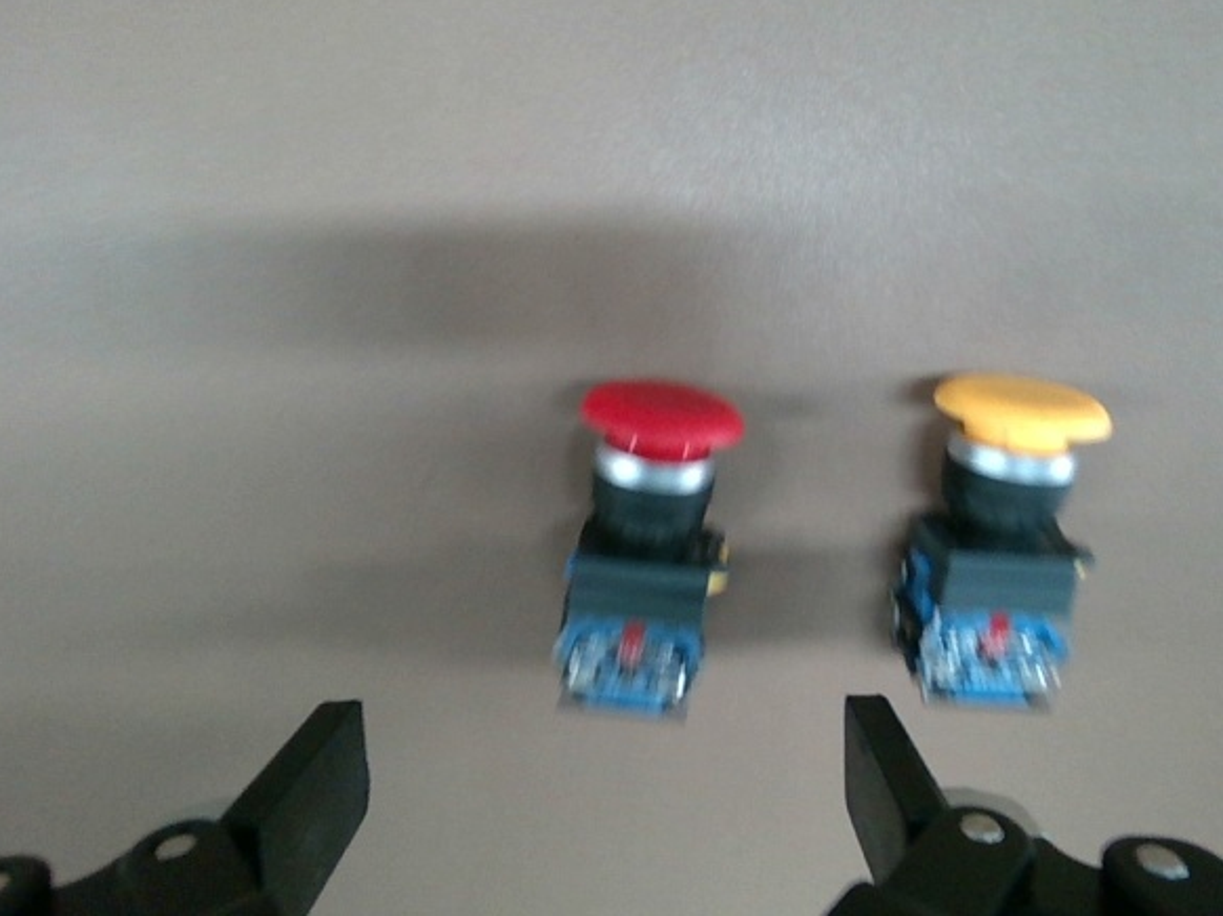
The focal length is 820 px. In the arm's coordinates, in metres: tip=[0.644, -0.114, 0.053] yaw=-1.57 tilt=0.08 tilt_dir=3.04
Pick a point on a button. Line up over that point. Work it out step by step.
Button: pixel (654, 538)
Going straight down, the gripper lands at: (613, 635)
Gap right in the image ≈ 0.011 m
Gap up in the image ≈ 0.024 m
Image right, in the arm's axes = (cos(yaw), sin(yaw)) = (cos(-1.57), sin(-1.57)) = (0.001, -1.000)
Image up, in the arm's axes = (-sin(yaw), cos(yaw)) = (1.000, 0.001)
Move = gap right · image right + gap up · image up = 0.011 · (0.001, -1.000) + 0.024 · (1.000, 0.001) = (0.024, -0.011) m
Goal = tip + move = (0.644, -0.114) + (0.024, -0.011) = (0.668, -0.125) m
Length of the move = √(0.024² + (-0.011)²) = 0.026 m
Lined up before the move (within 0.02 m)? 0.026 ≥ 0.02, so no
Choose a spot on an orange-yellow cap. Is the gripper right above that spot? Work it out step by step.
Orange-yellow cap: pixel (1022, 412)
Going straight down, the gripper lands at: (613, 635)
Gap right in the image ≈ 0.094 m
Gap up in the image ≈ 0.054 m
Image right, in the arm's axes = (cos(yaw), sin(yaw)) = (cos(-1.57), sin(-1.57)) = (0.001, -1.000)
Image up, in the arm's axes = (-sin(yaw), cos(yaw)) = (1.000, 0.001)
Move = gap right · image right + gap up · image up = 0.094 · (0.001, -1.000) + 0.054 · (1.000, 0.001) = (0.054, -0.094) m
Goal = tip + move = (0.644, -0.114) + (0.054, -0.094) = (0.698, -0.208) m
Length of the move = √(0.054² + (-0.094)²) = 0.108 m
Lined up (within 0.02 m)? 0.108 ≥ 0.02, so no
